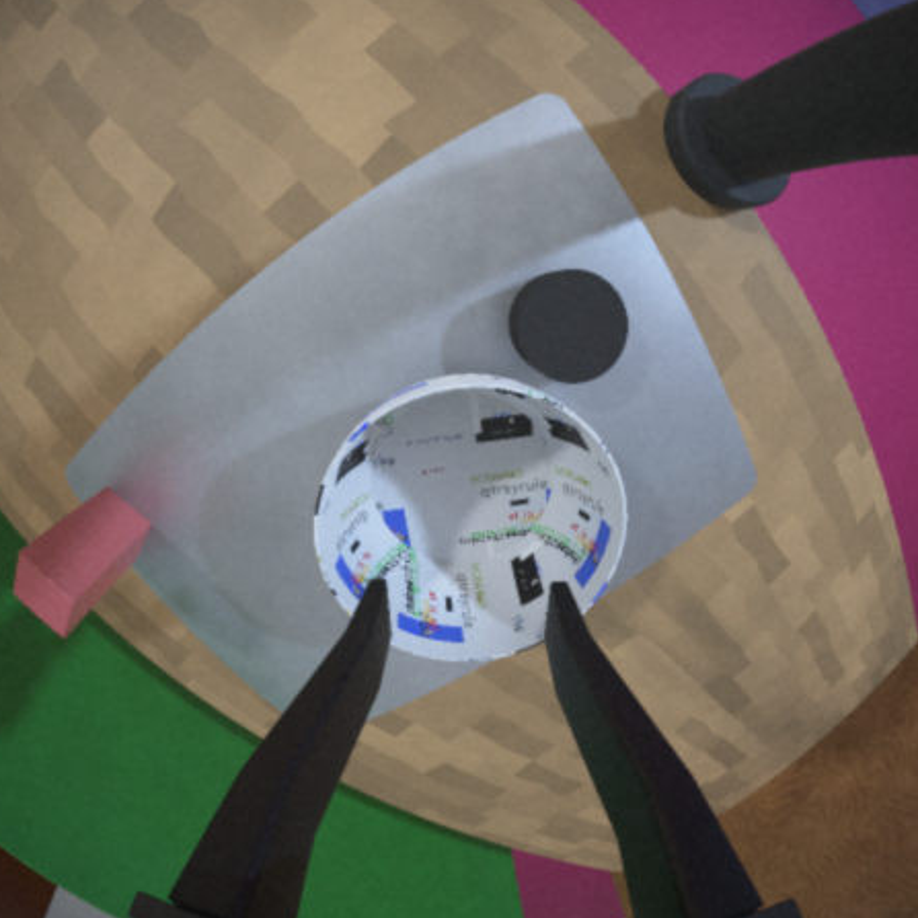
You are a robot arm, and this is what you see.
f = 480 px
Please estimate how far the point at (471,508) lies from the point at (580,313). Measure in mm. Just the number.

130

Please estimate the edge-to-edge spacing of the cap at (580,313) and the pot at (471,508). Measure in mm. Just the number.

10

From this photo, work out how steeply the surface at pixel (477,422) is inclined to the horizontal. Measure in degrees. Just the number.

0

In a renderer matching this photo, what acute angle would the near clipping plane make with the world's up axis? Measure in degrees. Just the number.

70

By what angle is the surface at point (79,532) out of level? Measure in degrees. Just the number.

90

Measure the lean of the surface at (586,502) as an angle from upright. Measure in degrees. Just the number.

14

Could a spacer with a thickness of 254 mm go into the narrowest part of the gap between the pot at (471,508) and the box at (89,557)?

no

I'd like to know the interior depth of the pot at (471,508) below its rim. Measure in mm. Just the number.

73

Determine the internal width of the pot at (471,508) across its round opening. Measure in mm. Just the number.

141

